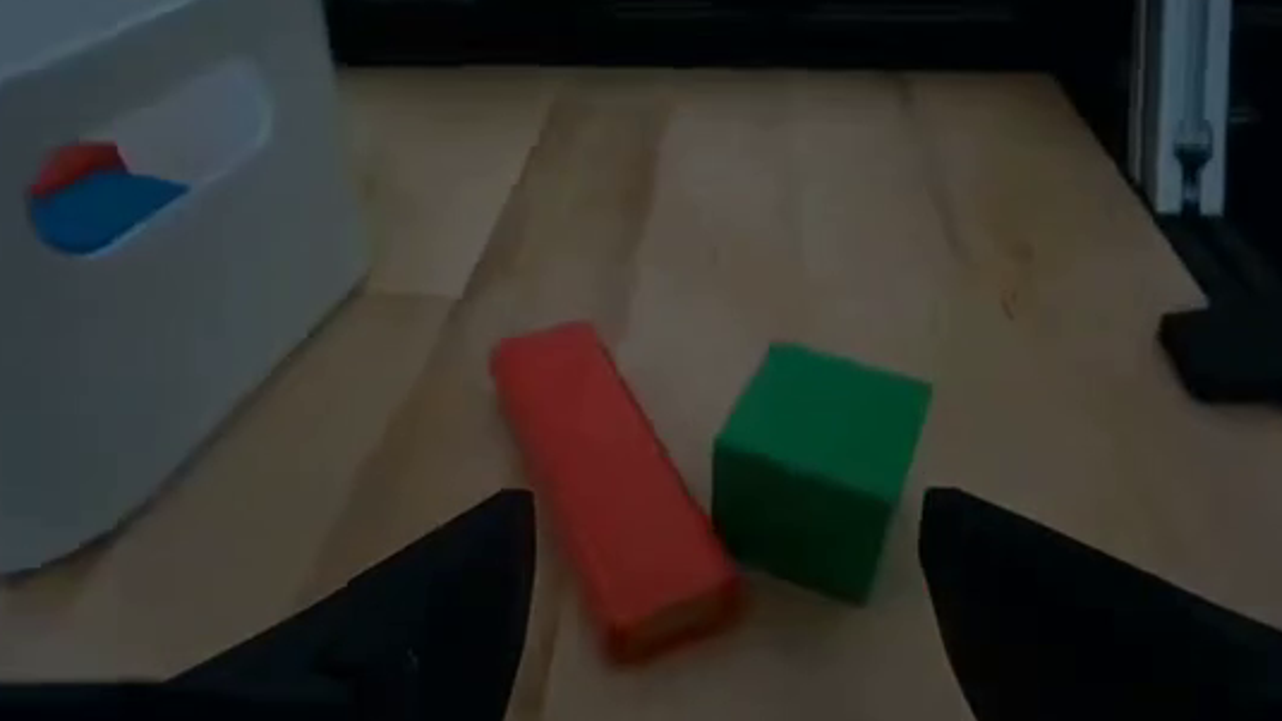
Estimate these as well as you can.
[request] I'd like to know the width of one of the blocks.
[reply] Somewhere near 0.030 m.
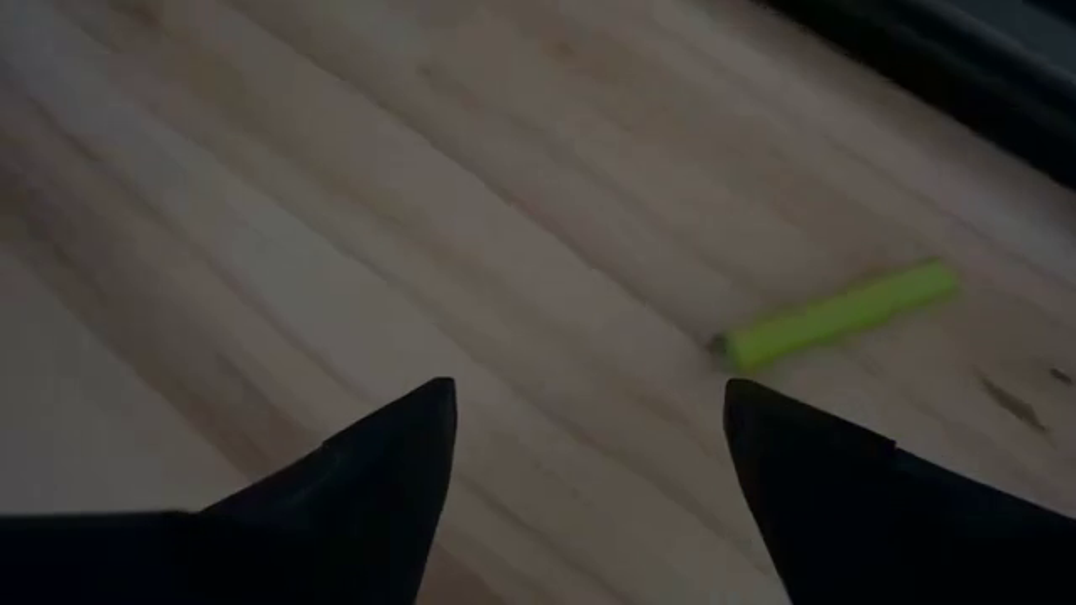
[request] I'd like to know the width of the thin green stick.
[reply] Somewhere near 0.015 m.
